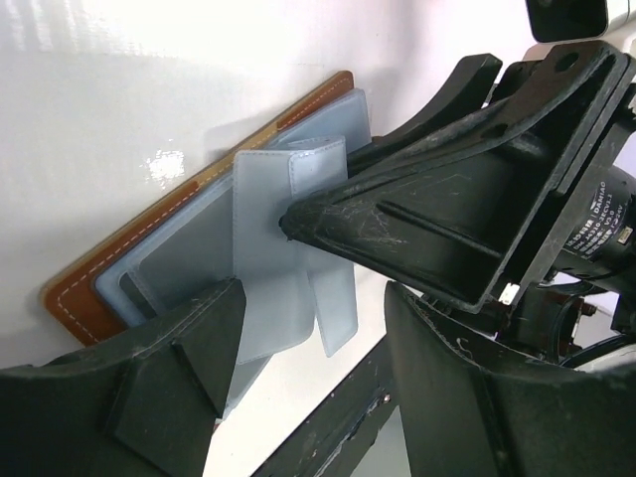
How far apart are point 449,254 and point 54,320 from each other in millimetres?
132

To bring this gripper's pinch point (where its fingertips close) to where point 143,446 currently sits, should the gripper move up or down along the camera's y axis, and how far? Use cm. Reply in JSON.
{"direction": "down", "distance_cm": 2.2}

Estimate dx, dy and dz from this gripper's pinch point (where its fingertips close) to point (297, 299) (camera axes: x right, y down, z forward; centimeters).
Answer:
(-0.6, 0.9, 1.8)

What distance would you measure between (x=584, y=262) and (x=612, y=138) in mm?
63

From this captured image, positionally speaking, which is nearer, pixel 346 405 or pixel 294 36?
pixel 294 36

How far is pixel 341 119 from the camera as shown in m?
0.180

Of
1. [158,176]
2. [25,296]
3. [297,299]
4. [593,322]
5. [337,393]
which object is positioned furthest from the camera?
[593,322]

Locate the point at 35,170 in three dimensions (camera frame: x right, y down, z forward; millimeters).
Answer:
(-71, -18, 96)

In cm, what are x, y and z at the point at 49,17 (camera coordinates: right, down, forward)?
(-6.4, -5.2, 9.0)

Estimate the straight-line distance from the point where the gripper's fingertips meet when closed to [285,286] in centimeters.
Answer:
1.7

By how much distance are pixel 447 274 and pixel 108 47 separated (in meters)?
0.132

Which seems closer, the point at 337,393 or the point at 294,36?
the point at 294,36

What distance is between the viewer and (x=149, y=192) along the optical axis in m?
0.122

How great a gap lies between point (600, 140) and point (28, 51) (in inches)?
6.88

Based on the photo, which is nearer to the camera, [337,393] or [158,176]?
[158,176]

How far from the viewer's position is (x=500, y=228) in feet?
0.478

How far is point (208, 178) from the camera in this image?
5.44 inches

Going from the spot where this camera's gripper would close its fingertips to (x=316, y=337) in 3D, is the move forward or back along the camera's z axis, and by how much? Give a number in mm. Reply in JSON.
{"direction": "forward", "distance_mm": 93}

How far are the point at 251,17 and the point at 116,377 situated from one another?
0.414 feet

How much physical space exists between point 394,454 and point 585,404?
528 millimetres

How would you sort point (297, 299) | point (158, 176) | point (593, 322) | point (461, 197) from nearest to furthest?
point (158, 176), point (461, 197), point (297, 299), point (593, 322)

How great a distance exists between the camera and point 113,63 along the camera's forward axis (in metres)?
0.104

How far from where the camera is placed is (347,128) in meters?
0.185

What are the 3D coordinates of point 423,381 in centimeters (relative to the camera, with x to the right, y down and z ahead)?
(2.3, 3.1, 8.8)

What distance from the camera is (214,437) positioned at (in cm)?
18.4

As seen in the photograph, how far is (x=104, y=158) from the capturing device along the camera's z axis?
10.8cm

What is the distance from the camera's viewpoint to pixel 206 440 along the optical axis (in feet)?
0.358
